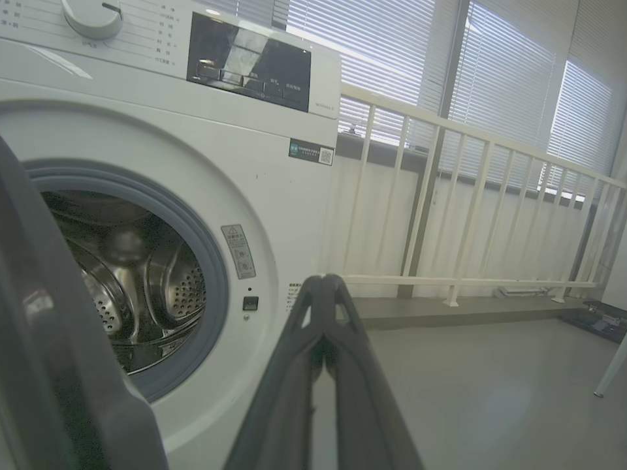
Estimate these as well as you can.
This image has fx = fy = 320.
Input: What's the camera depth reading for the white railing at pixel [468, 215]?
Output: The depth of the white railing at pixel [468, 215] is 152 centimeters.
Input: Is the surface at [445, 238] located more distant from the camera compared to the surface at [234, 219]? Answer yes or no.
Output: yes
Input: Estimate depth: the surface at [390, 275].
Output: The depth at the surface at [390, 275] is 151 centimeters.
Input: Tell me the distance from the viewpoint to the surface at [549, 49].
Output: The distance between the lens and the surface at [549, 49] is 163 centimeters.
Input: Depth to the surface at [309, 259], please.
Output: The depth at the surface at [309, 259] is 46 centimeters.
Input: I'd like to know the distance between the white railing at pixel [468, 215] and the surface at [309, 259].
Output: The Euclidean distance from the white railing at pixel [468, 215] to the surface at [309, 259] measures 131 centimeters.
